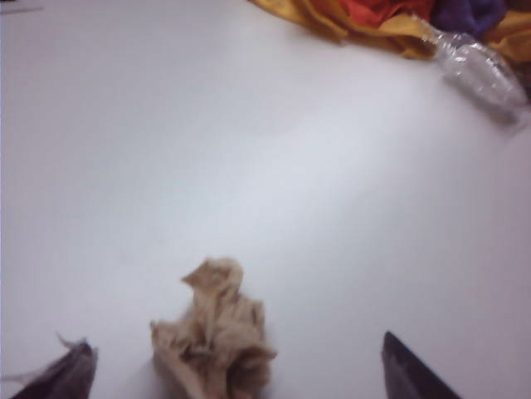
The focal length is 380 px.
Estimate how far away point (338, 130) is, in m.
0.29
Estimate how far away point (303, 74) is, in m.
0.33
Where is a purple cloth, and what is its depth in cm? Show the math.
Location: (473, 17)
Opposite edges: (431, 19), (500, 19)
Span in pixels = 500 - 431 = 69 px
Real span ≈ 9.0 cm
Distance from the camera = focal length · real span / span in pixels = 380 · 9.0 / 69 = 49.6 cm
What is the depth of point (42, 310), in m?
0.15
